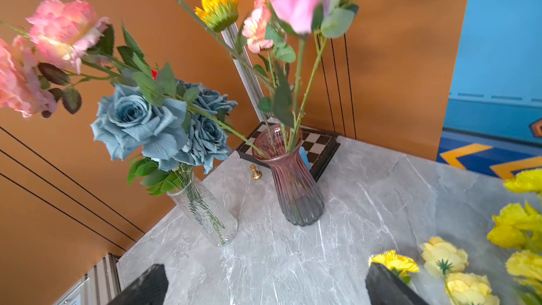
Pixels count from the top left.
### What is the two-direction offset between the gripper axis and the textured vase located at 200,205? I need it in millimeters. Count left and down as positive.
(+148, +204)

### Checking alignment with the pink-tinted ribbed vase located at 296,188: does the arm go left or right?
right

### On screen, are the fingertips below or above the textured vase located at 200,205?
below

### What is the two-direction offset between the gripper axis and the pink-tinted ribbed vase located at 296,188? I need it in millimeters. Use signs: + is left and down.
(-58, +153)

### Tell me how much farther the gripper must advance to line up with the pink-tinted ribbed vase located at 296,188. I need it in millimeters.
287

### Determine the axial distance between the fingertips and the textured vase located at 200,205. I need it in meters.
0.298

